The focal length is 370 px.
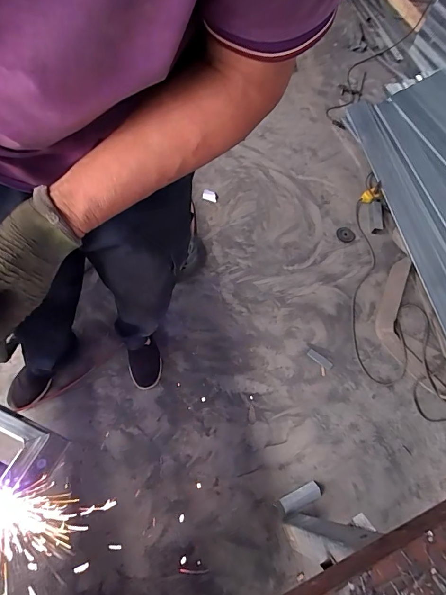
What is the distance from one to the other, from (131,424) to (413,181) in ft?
4.929

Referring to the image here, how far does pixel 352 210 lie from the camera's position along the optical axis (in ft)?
5.581

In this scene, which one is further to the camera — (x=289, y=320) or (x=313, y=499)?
(x=289, y=320)

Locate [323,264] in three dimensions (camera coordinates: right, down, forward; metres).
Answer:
(0.432, -0.141, 1.569)

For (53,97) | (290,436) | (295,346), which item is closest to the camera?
(53,97)

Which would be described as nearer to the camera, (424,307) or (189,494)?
(189,494)

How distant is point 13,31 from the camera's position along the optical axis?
0.775 ft

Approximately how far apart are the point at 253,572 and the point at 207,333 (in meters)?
0.748

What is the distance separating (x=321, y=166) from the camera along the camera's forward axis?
1.828m

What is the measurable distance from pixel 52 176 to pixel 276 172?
1.456 metres

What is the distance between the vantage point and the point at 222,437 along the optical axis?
122.2 cm

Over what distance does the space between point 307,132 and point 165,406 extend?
1523 millimetres

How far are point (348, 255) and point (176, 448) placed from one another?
1056 millimetres

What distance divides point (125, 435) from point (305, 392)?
0.635 meters

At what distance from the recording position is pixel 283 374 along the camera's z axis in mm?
1334

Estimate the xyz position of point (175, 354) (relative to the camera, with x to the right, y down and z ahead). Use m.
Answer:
(-0.170, 0.204, 1.304)

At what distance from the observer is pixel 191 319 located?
4.550ft

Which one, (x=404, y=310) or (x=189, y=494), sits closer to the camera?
(x=189, y=494)

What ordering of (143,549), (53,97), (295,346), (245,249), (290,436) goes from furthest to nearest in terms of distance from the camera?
(245,249) → (295,346) → (290,436) → (143,549) → (53,97)

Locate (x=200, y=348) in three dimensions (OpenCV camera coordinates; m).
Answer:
(-0.081, 0.189, 1.344)

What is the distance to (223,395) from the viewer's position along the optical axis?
127.8 cm

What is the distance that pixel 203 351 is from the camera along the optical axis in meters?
1.342

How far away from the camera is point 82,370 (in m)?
1.266
